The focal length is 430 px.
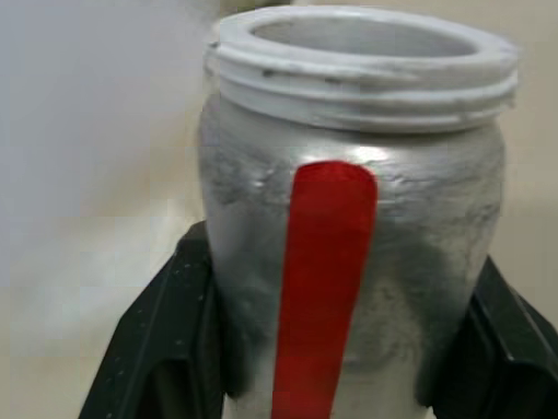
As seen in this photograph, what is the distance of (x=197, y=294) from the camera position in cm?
6.5

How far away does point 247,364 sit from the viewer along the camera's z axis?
0.07 meters

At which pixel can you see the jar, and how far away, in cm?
(350, 211), 5.3 cm

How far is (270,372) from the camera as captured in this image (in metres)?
0.07

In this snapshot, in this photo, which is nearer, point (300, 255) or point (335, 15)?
point (300, 255)

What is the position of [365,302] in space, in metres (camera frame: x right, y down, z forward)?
(0.011, 0.012, 0.057)

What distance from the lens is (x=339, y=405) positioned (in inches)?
2.59

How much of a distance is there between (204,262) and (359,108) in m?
0.04

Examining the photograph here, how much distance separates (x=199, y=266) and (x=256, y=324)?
0.01m

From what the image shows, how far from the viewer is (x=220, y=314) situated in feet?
0.23

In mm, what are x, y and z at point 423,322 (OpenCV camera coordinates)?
(20, 16, 60)

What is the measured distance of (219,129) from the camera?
0.06 meters

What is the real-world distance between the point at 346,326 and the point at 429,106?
1.21 inches

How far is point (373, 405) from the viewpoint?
0.07 meters

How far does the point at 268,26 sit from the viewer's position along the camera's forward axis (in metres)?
0.07
